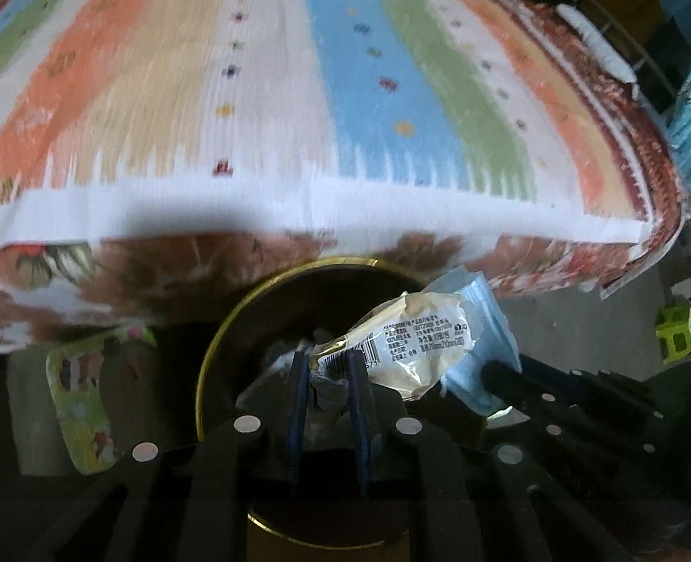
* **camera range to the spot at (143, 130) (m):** 0.19
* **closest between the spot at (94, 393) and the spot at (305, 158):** spot at (305, 158)
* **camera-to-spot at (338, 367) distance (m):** 0.13
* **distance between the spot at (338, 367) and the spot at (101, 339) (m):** 0.46
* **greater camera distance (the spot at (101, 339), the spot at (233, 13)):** spot at (101, 339)
